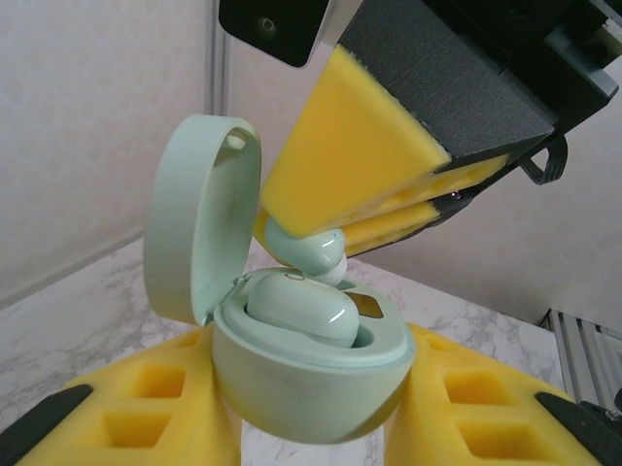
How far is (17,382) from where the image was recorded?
1.341 feet

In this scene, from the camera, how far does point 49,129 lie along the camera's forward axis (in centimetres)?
50.7

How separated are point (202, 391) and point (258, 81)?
76.2 cm

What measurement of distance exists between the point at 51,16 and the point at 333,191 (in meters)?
0.56

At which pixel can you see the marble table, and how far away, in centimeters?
[88, 311], 51.4 centimeters

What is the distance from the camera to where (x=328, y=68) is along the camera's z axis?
0.08m

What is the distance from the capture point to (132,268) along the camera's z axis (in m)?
0.61

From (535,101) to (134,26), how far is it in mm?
638

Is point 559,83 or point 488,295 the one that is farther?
point 488,295

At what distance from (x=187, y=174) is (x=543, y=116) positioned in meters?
0.09

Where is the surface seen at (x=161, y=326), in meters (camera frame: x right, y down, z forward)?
(-0.196, 0.126, 0.509)

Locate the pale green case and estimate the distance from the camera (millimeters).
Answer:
[306,389], 66 millimeters

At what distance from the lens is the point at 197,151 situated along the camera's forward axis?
0.246 feet

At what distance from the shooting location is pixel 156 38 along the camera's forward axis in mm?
618

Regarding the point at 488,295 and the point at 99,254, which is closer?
the point at 99,254

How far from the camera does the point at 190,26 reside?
67.6 cm

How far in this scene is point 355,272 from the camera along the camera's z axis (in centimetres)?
69.6

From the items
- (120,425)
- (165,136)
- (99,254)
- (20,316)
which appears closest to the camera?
(120,425)

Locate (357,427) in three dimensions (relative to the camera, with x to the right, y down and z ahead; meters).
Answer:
(0.009, 0.036, 0.071)
